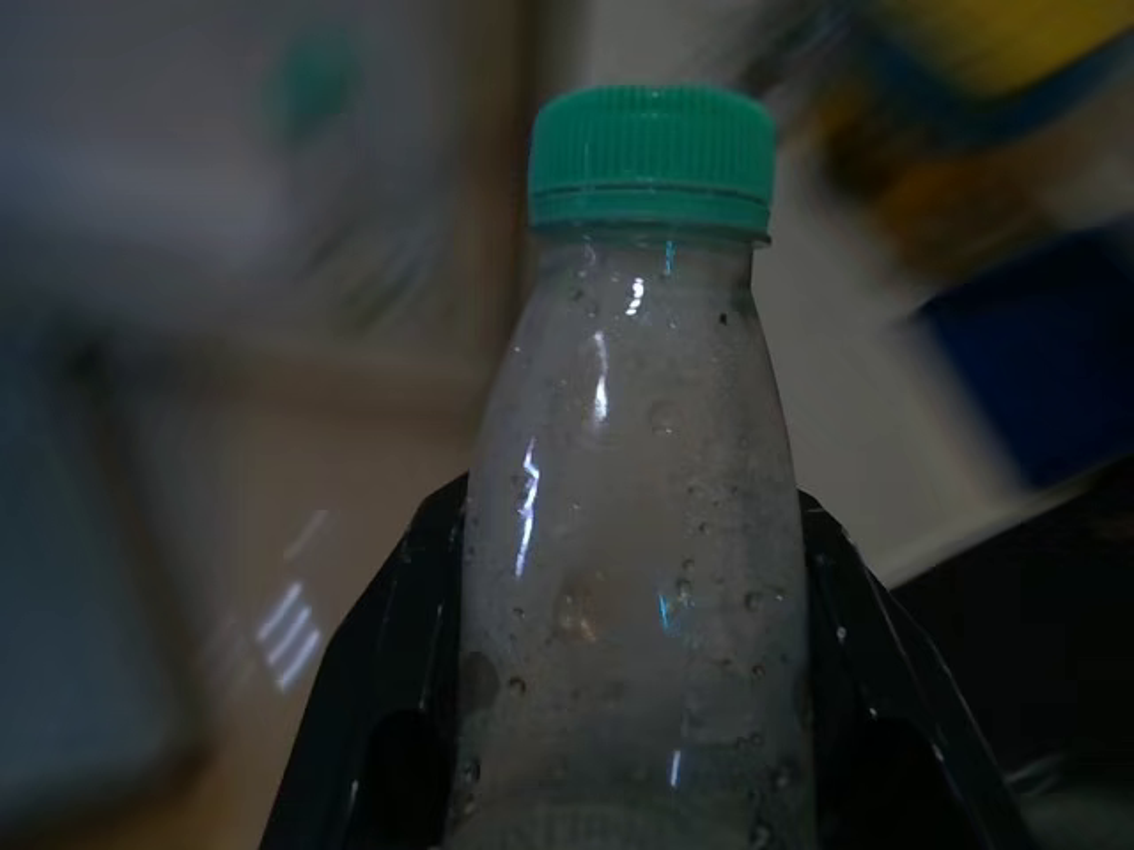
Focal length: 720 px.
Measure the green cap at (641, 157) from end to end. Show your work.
Physical size ~ 2.6 cm
Edges: (531, 153), (773, 163)
Size in the image = sqrt((773 - 531)**2 + (163 - 153)**2) = 242 px
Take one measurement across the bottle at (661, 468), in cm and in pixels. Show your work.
Physical size ~ 3.5 cm
Edges: (473, 468), (791, 468)
Size in the image = 791 - 473 = 318 px
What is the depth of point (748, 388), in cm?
7.7
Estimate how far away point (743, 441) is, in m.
0.074
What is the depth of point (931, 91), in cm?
78.5
